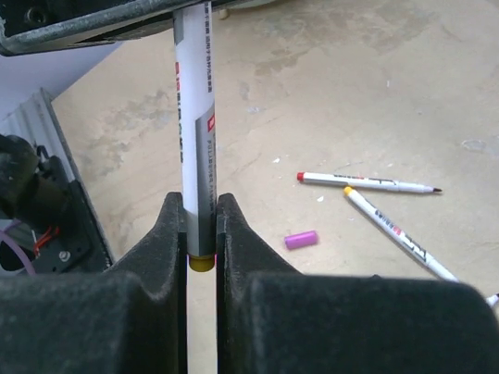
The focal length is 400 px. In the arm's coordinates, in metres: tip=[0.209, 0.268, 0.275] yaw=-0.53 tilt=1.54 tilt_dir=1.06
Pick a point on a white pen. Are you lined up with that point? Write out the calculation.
White pen: pixel (318, 179)
Going straight down, the gripper lands at: (335, 340)
Error right in the picture ≈ 0.013 m (as if seen from straight overhead; perspective puts the point's pixel left of the landing spot)
Error up in the picture ≈ 0.151 m
Picture right, in the arm's axes = (cos(yaw), sin(yaw)) = (cos(-0.53), sin(-0.53)) = (0.863, -0.506)
Picture up, in the arm's axes = (-sin(yaw), cos(yaw)) = (0.506, 0.863)
Move = error right · picture right + error up · picture up = 0.013 · (0.863, -0.506) + 0.151 · (0.506, 0.863) = (0.088, 0.124) m
New position = tip + move = (0.209, 0.268) + (0.088, 0.124) = (0.297, 0.392) m
Length of the move = √(0.088² + 0.124²) = 0.152 m
Lined up (within 0.02 m)? 0.152 ≥ 0.02, so no
